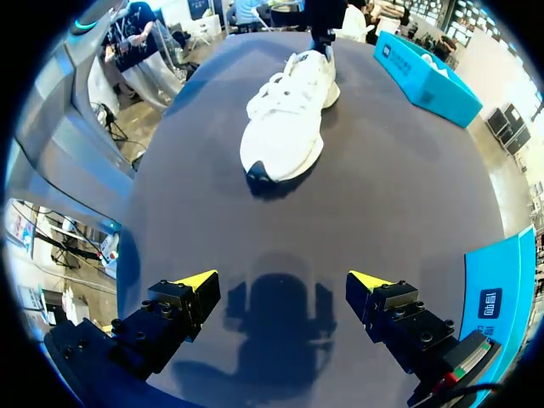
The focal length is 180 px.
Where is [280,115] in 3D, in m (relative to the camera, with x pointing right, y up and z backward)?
(-0.005, 0.116, -0.200)

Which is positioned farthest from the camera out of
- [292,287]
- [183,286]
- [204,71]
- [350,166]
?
[204,71]

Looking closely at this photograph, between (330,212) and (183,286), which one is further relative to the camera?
(330,212)

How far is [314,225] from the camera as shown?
0.228m

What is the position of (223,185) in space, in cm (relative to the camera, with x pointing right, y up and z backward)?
(-8.7, 3.4, -24.7)

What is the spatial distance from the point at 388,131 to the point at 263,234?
309 mm

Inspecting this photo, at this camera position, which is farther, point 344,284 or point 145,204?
point 145,204

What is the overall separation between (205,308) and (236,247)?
0.446 ft

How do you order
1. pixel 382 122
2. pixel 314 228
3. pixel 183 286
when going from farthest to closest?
pixel 382 122
pixel 314 228
pixel 183 286

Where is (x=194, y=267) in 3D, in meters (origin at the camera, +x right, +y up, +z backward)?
(-0.119, -0.077, -0.207)

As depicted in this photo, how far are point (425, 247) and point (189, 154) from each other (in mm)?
422

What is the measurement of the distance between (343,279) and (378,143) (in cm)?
24.3

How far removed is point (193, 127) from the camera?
0.292 metres

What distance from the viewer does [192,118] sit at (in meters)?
0.302

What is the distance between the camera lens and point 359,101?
0.322 m

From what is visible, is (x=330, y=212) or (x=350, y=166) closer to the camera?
(x=330, y=212)

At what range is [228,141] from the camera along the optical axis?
0.905 feet

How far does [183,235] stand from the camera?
0.725 ft

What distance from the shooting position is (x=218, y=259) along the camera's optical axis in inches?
8.34

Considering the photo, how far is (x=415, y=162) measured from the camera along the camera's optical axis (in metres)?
0.268

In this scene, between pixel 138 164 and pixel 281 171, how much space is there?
40.27 inches

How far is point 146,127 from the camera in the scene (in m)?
1.370

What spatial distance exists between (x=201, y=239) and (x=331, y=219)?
17.6 cm
